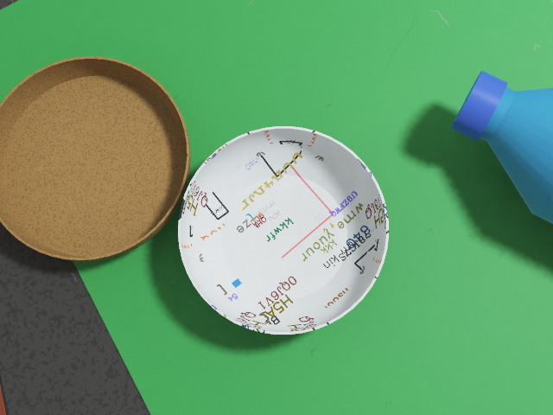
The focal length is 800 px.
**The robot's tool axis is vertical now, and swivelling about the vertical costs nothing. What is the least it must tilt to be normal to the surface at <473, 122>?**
roughly 53 deg

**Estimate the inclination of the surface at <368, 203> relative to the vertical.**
roughly 34 deg

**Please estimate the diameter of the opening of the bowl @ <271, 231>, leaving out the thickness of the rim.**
roughly 9.4 cm

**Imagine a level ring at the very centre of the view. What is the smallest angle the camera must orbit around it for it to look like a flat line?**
roughly 79 deg

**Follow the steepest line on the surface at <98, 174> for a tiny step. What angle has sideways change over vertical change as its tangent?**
roughly 90 deg

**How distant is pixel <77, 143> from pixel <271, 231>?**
roughly 10.9 cm

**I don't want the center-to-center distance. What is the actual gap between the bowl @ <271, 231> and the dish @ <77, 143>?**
roughly 0.5 cm

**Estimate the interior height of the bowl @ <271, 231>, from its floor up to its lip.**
roughly 2.6 cm

